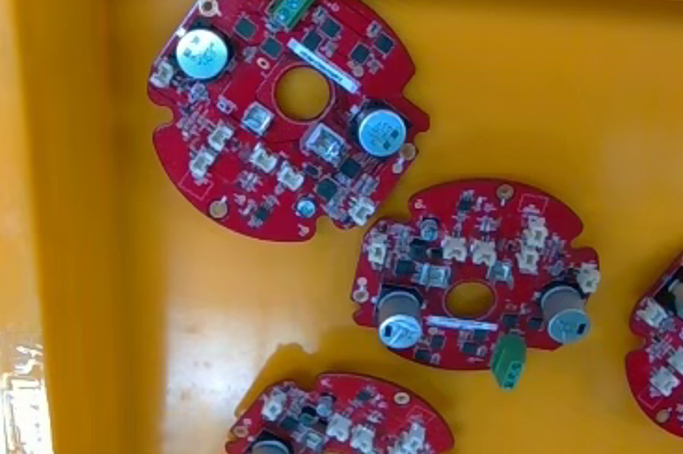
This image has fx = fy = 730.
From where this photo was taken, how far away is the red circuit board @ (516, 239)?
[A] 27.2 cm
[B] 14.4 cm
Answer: [A] 27.2 cm
